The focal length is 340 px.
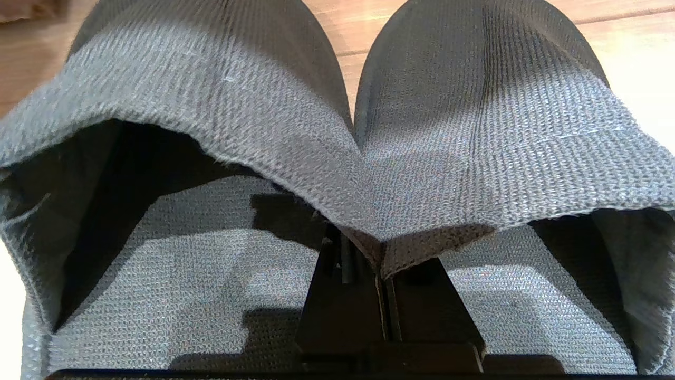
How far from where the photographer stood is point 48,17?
0.748 feet

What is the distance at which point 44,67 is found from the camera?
0.727 feet
